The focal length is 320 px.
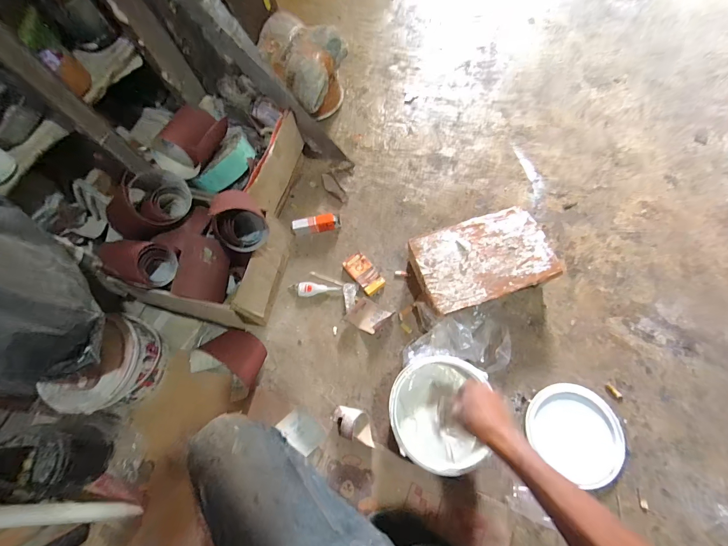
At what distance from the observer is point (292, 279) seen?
0.787m

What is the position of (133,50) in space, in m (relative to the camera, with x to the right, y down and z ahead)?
(-0.487, -0.470, 0.682)

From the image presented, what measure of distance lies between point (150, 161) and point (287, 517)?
29.25 inches

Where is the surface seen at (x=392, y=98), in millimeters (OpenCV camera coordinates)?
(90, -546, 1009)

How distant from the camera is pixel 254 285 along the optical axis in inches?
25.41

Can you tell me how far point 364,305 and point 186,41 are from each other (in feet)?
2.405

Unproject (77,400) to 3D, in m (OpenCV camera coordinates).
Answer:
(-0.505, 0.224, 0.568)

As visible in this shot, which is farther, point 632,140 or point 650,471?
point 632,140

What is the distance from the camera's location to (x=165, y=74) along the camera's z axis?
0.720 m

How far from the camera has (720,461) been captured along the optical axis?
1.979ft

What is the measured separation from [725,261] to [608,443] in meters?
0.511

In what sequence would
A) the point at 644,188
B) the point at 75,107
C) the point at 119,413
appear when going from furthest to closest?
the point at 644,188 → the point at 119,413 → the point at 75,107

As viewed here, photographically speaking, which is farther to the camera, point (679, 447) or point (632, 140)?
point (632, 140)

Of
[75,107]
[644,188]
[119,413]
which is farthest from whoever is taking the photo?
[644,188]

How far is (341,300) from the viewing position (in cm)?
75.4

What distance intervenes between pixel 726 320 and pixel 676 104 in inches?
24.98

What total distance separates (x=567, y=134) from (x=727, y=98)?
0.469m

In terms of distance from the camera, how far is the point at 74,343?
1.428 ft

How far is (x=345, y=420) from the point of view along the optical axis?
627 mm

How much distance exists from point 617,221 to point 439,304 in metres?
0.517

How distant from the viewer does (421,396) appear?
60.7cm

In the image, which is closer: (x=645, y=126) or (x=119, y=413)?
(x=119, y=413)

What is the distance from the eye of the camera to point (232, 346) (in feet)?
2.278
